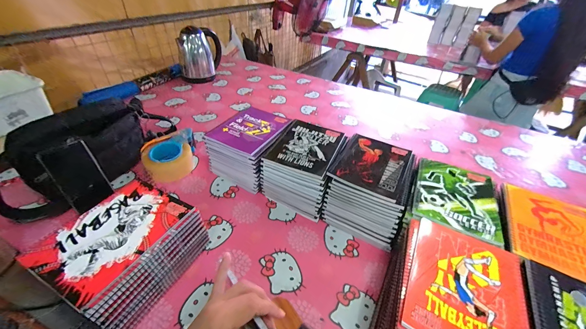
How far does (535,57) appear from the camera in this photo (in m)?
1.32

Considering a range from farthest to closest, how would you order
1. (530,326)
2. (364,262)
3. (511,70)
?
(511,70), (364,262), (530,326)

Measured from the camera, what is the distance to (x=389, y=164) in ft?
1.87

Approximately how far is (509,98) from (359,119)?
3.676 feet

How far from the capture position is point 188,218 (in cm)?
43.7

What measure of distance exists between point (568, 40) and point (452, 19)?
1005mm

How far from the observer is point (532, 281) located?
37.4cm

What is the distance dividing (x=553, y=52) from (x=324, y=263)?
170.9cm

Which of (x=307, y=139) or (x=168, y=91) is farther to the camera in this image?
(x=168, y=91)

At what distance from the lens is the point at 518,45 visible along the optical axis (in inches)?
53.41

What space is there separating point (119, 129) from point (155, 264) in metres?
0.40

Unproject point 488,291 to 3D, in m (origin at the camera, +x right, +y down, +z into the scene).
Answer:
(0.281, 0.184, 0.357)

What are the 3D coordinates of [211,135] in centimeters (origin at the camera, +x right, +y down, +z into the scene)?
(-20.9, -7.4, 63.2)

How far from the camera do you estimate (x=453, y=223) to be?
1.483 feet

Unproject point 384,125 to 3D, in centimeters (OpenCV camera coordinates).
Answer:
(35.3, -14.9, 95.3)

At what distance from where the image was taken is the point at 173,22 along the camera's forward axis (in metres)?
1.26

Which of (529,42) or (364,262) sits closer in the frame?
(364,262)

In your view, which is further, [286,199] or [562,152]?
[562,152]

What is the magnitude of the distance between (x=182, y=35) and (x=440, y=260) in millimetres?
1204

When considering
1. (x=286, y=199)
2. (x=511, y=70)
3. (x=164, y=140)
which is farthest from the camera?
(x=511, y=70)

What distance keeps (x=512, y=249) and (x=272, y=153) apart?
1.571 feet

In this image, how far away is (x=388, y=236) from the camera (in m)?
0.51

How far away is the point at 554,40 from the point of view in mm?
1252
